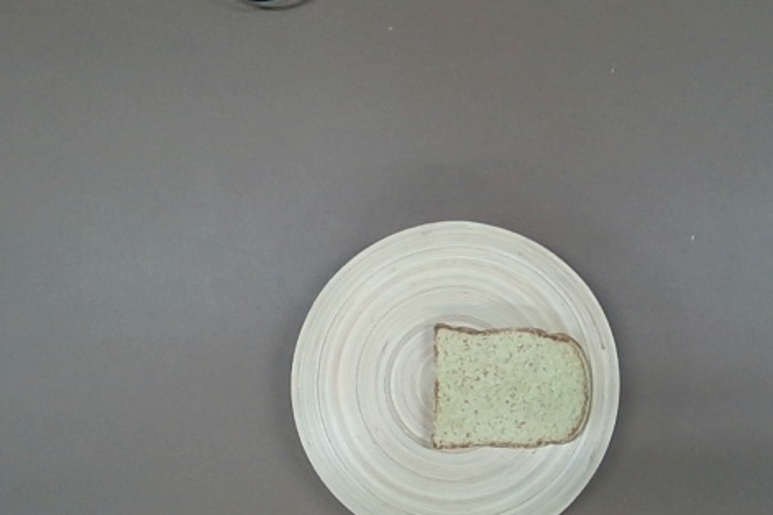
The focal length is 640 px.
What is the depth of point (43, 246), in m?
0.625
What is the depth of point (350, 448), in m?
0.608
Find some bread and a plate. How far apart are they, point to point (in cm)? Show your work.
Bread: pixel (509, 386), depth: about 58.5 cm
Plate: pixel (384, 407), depth: about 61.2 cm
Gap across the image: about 11.9 cm
Depth gap = 61.2 - 58.5 = 2.7 cm
Total distance = sqrt(gap across the image^2 + depth gap^2) = sqrt(11.9^2 + 2.7^2) = 12.2 cm
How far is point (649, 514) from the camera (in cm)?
62.5
